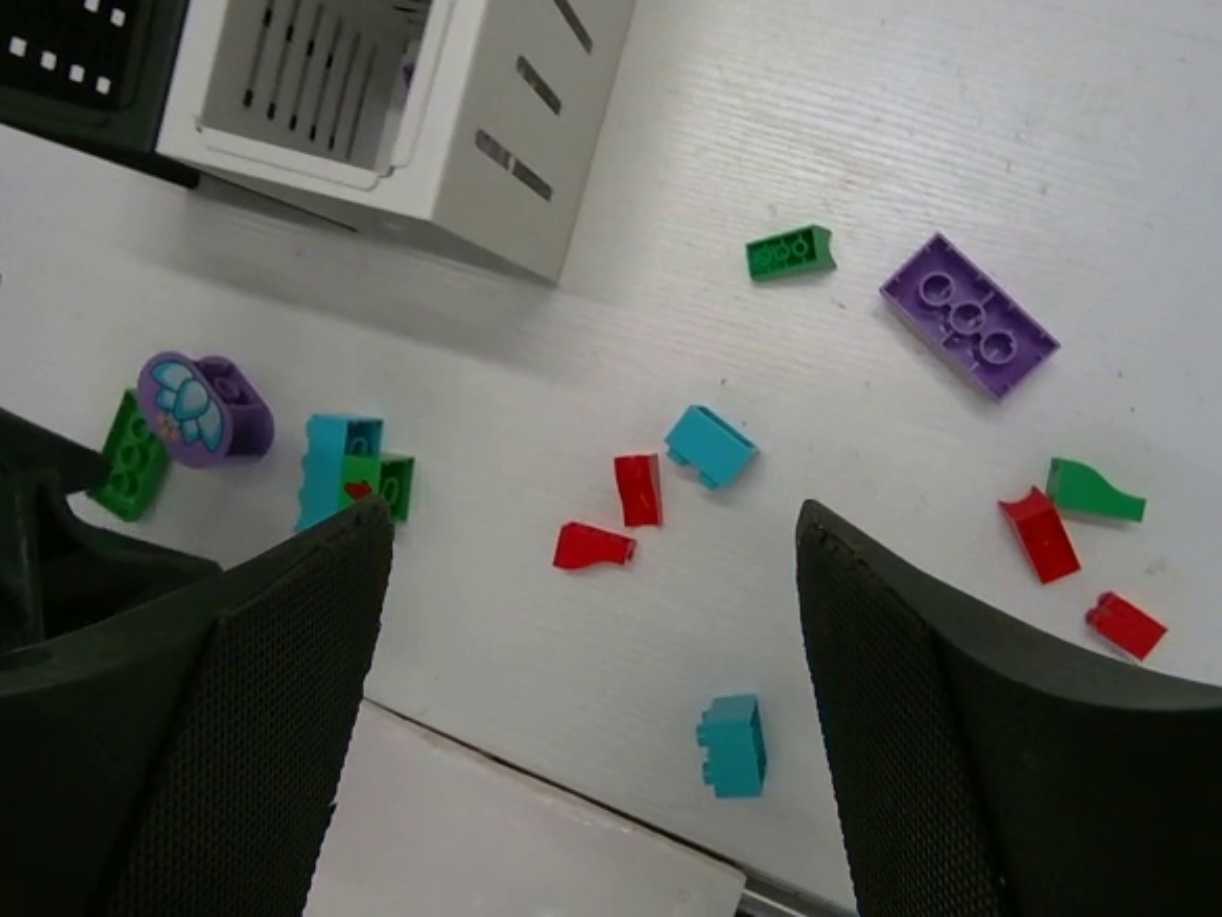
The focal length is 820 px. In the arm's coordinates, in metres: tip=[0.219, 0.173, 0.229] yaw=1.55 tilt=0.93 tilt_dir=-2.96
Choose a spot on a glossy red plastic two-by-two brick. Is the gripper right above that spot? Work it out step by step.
Glossy red plastic two-by-two brick: pixel (1039, 529)
Spot straight below the gripper: (731, 478)
Gap right in the image ≈ 0.117 m
Gap up in the image ≈ -0.019 m
Image right, in the arm's axes = (cos(yaw), sin(yaw)) = (cos(1.55), sin(1.55)) = (0.021, 1.000)
Image up, in the arm's axes = (-sin(yaw), cos(yaw)) = (-1.000, 0.021)
Move = gap right * image right + gap up * image up = 0.117 * (0.021, 1.000) + (-0.019) * (-1.000, 0.021) = (0.021, 0.117) m
Target = tip + move = (0.219, 0.173) + (0.021, 0.117) = (0.240, 0.290) m
Length of the move = sqrt(0.021^2 + 0.117^2) = 0.119 m
Lined up (within 0.02 m)? 0.119 >= 0.02, so no
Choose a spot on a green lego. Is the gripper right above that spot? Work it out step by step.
Green lego: pixel (138, 458)
Spot straight below the gripper: (731, 478)
Gap right in the image ≈ -0.312 m
Gap up in the image ≈ 0.005 m
Image right, in the arm's axes = (cos(yaw), sin(yaw)) = (cos(1.55), sin(1.55)) = (0.021, 1.000)
Image up, in the arm's axes = (-sin(yaw), cos(yaw)) = (-1.000, 0.021)
Move = gap right * image right + gap up * image up = -0.312 * (0.021, 1.000) + 0.005 * (-1.000, 0.021) = (-0.012, -0.312) m
Target = tip + move = (0.219, 0.173) + (-0.012, -0.312) = (0.207, -0.139) m
Length of the move = sqrt((-0.012)^2 + (-0.312)^2) = 0.312 m
Lined up (within 0.02 m)? 0.312 >= 0.02, so no
